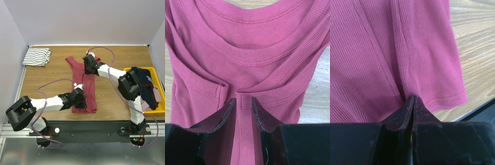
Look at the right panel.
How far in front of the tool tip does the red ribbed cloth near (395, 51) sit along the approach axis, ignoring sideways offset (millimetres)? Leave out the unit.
29
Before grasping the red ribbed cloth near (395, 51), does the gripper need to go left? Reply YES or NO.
YES.
